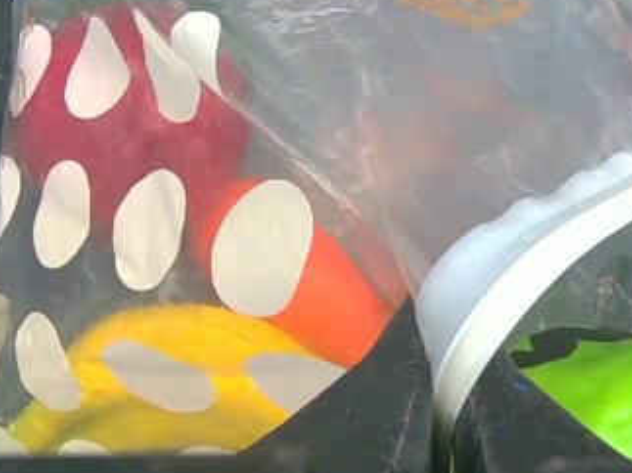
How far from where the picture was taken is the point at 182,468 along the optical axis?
34 mm

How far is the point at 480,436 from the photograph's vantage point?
83 millimetres

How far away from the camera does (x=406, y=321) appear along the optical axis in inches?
4.95

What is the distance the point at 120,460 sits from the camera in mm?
36

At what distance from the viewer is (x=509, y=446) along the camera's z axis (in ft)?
0.262

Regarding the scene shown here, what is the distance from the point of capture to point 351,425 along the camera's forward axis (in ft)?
0.291

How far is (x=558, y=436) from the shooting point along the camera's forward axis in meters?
0.083
